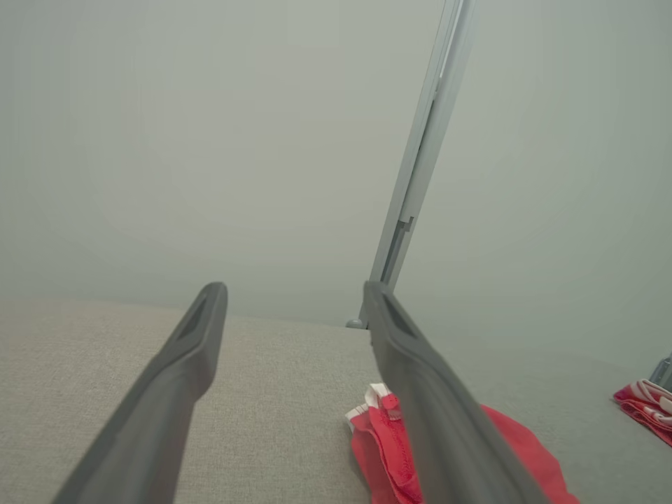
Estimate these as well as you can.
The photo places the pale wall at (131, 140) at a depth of 0.591 metres.
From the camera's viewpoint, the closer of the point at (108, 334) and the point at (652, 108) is the point at (108, 334).
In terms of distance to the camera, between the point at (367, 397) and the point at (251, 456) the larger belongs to the point at (367, 397).
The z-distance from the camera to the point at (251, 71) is 0.612 metres.
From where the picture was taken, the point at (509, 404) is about 0.393 metres away.
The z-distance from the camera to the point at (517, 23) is 0.688 metres.
